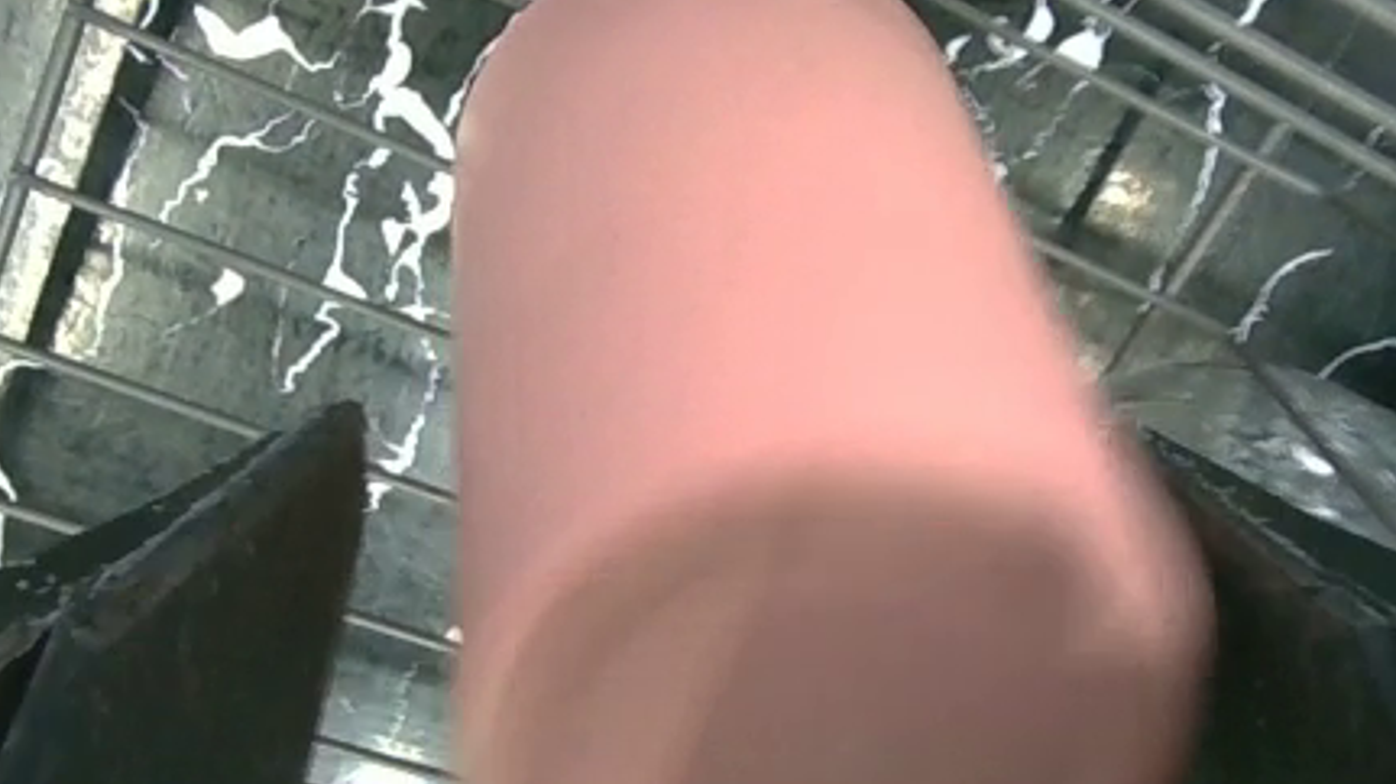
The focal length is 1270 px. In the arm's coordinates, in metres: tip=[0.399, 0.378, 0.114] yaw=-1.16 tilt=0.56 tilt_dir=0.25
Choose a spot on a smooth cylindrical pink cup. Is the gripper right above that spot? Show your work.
Smooth cylindrical pink cup: at (788, 558)
Going straight down, the gripper lands at: (720, 441)
Error right in the picture ≈ 0.000 m
Error up in the picture ≈ 0.017 m (measured in the arm's xy plane; from this camera angle, the point appears below the landing spot)
Picture right, in the arm's axes = (cos(yaw), sin(yaw)) = (cos(-1.16), sin(-1.16)) = (0.399, -0.917)
Picture up, in the arm's axes = (-sin(yaw), cos(yaw)) = (0.917, 0.399)
Move = error right × picture right + error up × picture up = 0.000 × (0.399, -0.917) + 0.017 × (0.917, 0.399) = (0.016, 0.007) m
New position = tip + move = (0.399, 0.378) + (0.016, 0.007) = (0.415, 0.385) m
Length of the move = √(0.016² + 0.007²) = 0.017 m
Lined up (within 0.02 m)? 0.017 < 0.02, so yes
